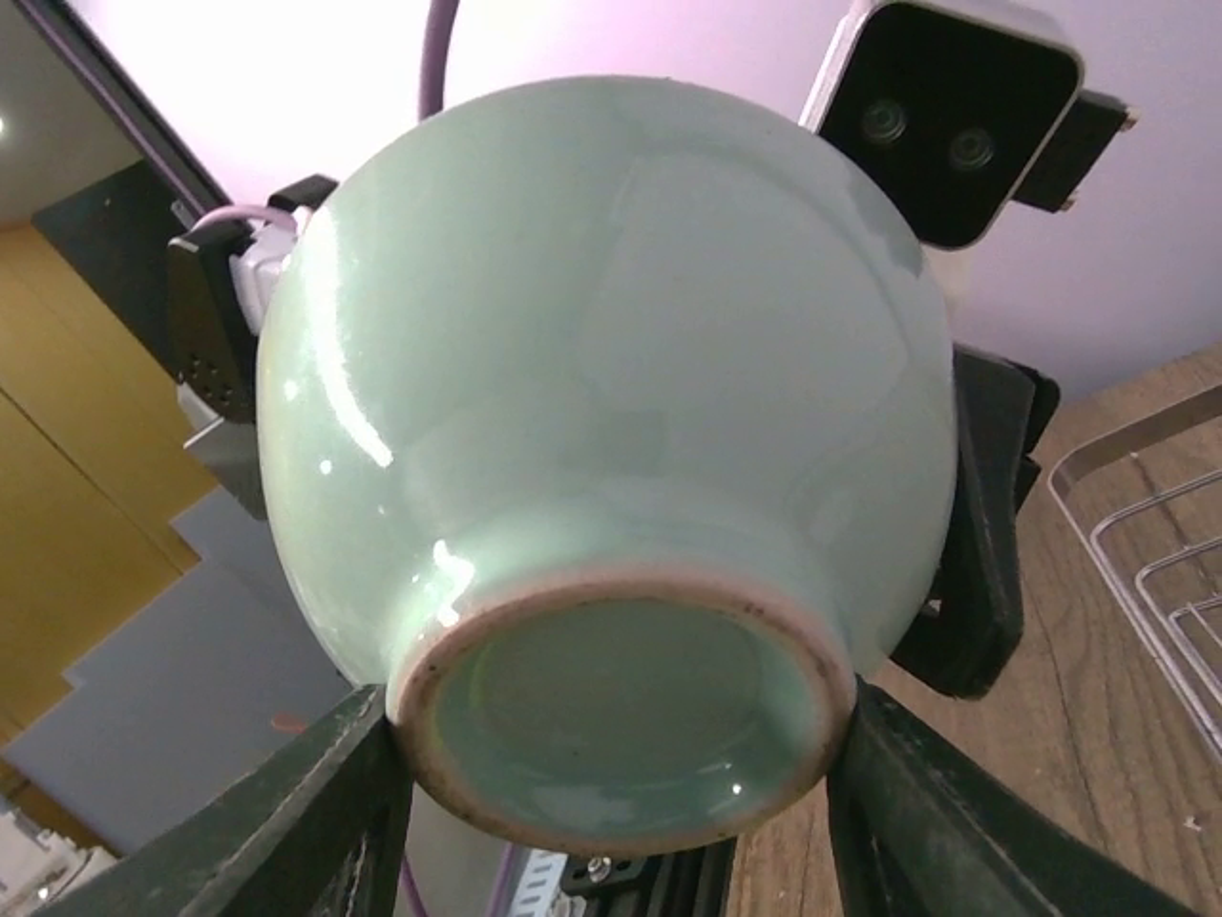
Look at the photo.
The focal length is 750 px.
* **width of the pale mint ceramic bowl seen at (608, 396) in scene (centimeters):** 9.6
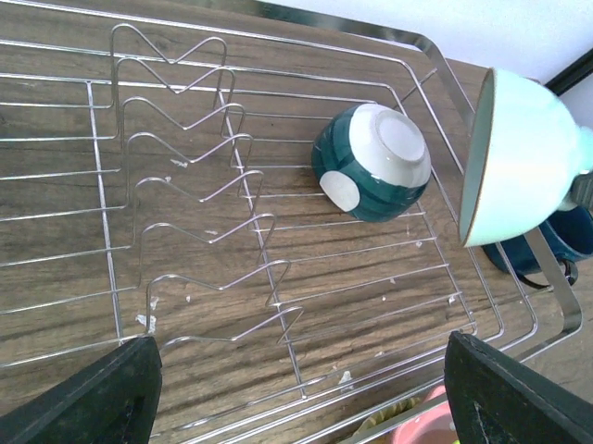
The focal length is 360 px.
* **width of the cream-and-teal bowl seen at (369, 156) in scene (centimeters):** 10.6
